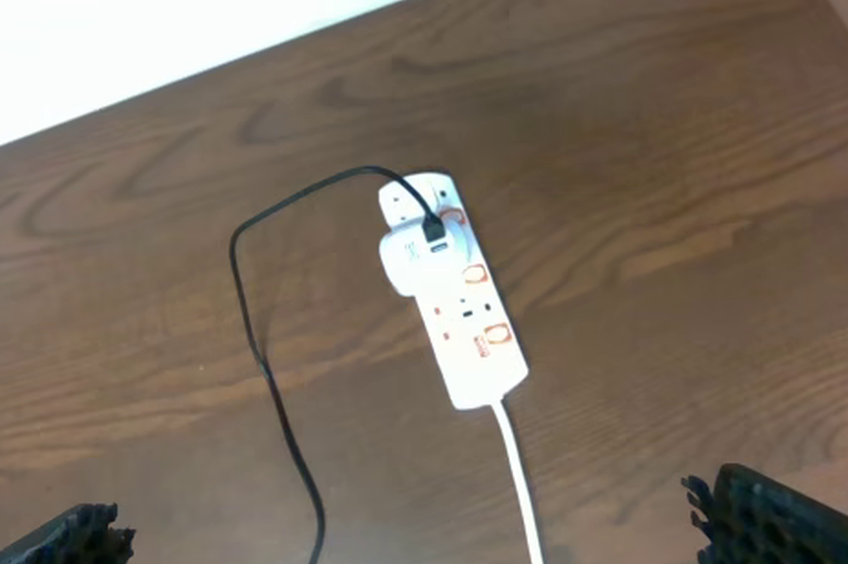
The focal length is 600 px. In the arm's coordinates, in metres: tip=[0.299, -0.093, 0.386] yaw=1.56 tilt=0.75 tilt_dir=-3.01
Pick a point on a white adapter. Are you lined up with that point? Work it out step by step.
White adapter: pixel (438, 271)
Spot straight below the gripper: (450, 512)
Error right in the picture ≈ -0.004 m
Error up in the picture ≈ 0.180 m
Picture right, in the arm's axes = (cos(yaw), sin(yaw)) = (cos(1.56), sin(1.56)) = (0.011, 1.000)
Picture up, in the arm's axes = (-sin(yaw), cos(yaw)) = (-1.000, 0.011)
Move = error right × picture right + error up × picture up = -0.004 × (0.011, 1.000) + 0.180 × (-1.000, 0.011) = (-0.180, -0.002) m
Target = tip + move = (0.299, -0.093) + (-0.180, -0.002) = (0.119, -0.095) m
Length of the move = √((-0.180)² + (-0.002)²) = 0.180 m
Lined up (within 0.02 m)? 0.180 ≥ 0.02, so no
